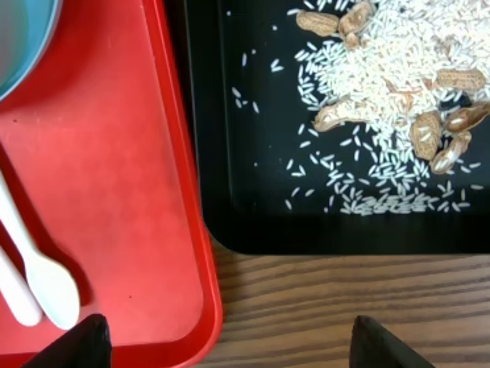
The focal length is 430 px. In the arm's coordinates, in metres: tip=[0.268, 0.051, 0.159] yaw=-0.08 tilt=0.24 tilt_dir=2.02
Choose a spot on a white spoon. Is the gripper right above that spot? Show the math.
White spoon: pixel (53, 285)
Going straight down, the gripper lands at: (265, 177)
Gap right in the picture ≈ -0.139 m
Gap up in the picture ≈ -0.078 m
Picture right, in the arm's axes = (cos(yaw), sin(yaw)) = (cos(-0.08), sin(-0.08)) = (0.997, -0.080)
Picture up, in the arm's axes = (-sin(yaw), cos(yaw)) = (0.080, 0.997)
Move = gap right × picture right + gap up × picture up = -0.139 × (0.997, -0.080) + (-0.078) × (0.080, 0.997) = (-0.145, -0.067) m
Target = tip + move = (0.268, 0.051) + (-0.145, -0.067) = (0.123, -0.016) m
Length of the move = √((-0.145)² + (-0.067)²) = 0.160 m
Lined up (within 0.02 m)? 0.160 ≥ 0.02, so no
